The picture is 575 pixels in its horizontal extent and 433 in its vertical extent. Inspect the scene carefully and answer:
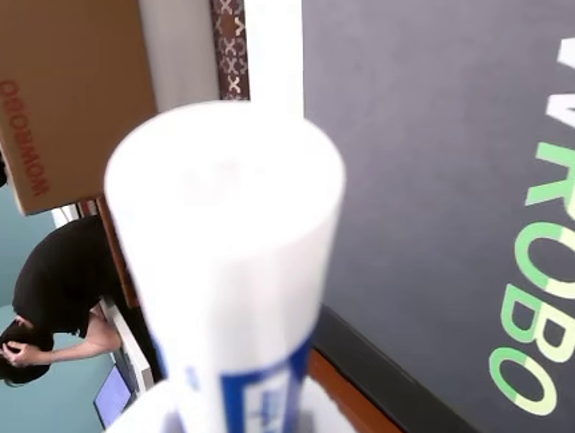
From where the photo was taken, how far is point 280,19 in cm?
34.6

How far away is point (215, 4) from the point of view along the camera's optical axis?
773 millimetres

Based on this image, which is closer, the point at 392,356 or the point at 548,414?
the point at 548,414

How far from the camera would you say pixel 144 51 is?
2.599ft

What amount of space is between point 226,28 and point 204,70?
11.9cm

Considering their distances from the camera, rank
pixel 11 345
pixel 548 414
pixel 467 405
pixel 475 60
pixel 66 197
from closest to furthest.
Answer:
pixel 475 60, pixel 548 414, pixel 467 405, pixel 66 197, pixel 11 345

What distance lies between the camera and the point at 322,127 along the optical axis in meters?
0.351

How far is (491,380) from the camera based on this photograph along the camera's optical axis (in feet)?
0.980

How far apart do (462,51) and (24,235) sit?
329.6 cm

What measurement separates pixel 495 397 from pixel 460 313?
54 millimetres

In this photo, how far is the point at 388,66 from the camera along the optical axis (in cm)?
27.9

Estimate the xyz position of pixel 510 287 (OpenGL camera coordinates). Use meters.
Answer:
(0.121, -0.039, -0.265)

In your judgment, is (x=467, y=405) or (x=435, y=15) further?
(x=467, y=405)

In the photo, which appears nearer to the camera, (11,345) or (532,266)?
(532,266)

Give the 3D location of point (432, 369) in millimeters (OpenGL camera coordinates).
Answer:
(101, -106, -340)

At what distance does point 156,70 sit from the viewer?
82.2 cm

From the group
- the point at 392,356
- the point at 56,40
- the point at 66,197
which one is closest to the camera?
the point at 392,356

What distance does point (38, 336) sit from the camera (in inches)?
62.55

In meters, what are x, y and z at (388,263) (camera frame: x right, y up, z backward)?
(0.073, -0.034, -0.341)

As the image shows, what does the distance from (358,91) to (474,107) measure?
0.085 metres

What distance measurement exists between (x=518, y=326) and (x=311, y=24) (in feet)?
0.758

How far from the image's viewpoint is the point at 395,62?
0.900 feet

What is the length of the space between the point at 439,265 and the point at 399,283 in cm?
4.4
